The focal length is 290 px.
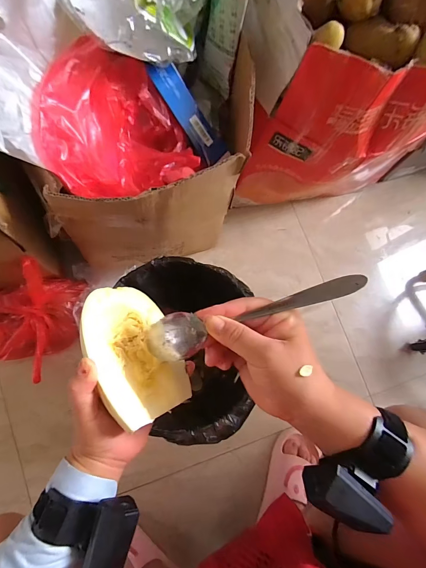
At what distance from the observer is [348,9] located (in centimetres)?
54.2

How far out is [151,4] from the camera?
39.0cm

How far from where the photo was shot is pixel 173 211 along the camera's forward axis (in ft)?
1.567

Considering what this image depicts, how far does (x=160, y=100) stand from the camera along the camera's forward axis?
50.3 cm

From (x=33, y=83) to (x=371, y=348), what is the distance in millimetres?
836

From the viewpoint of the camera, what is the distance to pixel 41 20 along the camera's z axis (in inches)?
16.46

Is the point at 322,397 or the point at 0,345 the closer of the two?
the point at 322,397

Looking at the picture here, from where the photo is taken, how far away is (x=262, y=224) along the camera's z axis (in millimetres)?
797

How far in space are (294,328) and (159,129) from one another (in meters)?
0.419

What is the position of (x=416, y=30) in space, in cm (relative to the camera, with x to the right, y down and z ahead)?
(29.8, -36.8, 53.1)

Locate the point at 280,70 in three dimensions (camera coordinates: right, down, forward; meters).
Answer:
(0.099, -0.318, 0.517)

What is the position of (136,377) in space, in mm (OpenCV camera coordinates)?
(-78, 97, 283)

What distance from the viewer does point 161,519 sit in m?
0.554

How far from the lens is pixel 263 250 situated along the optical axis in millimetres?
765

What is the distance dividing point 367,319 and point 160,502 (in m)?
0.658

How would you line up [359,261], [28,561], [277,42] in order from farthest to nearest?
[359,261], [277,42], [28,561]

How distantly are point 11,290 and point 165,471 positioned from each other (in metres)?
0.500

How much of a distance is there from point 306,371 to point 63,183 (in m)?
0.394

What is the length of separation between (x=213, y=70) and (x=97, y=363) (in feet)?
1.882

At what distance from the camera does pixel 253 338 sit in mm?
240

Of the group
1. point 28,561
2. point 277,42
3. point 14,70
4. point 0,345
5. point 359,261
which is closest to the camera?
point 28,561

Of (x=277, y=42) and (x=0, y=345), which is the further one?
(x=0, y=345)

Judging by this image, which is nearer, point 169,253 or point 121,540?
point 121,540
